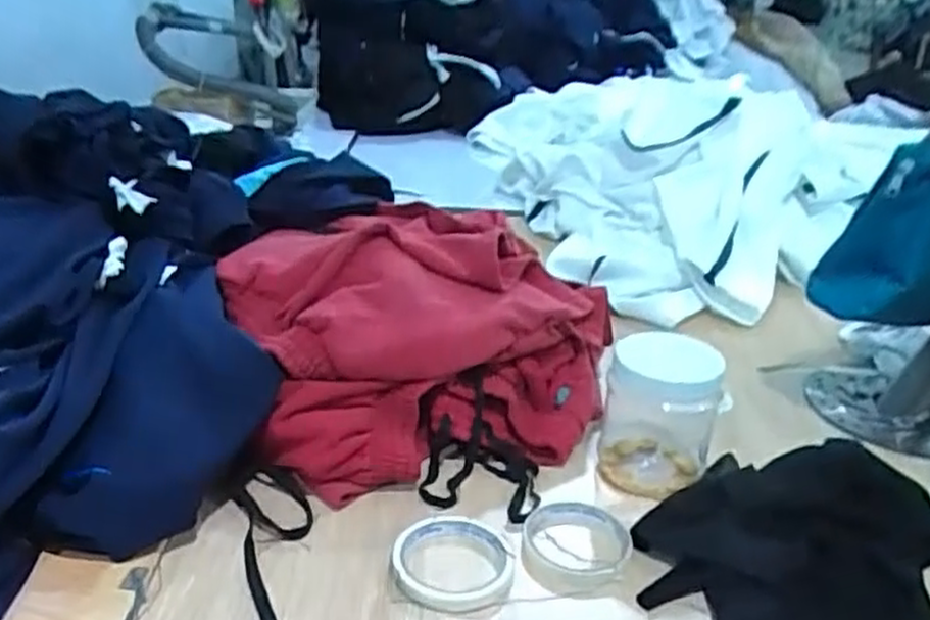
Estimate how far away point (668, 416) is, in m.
0.658
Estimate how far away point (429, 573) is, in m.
0.610
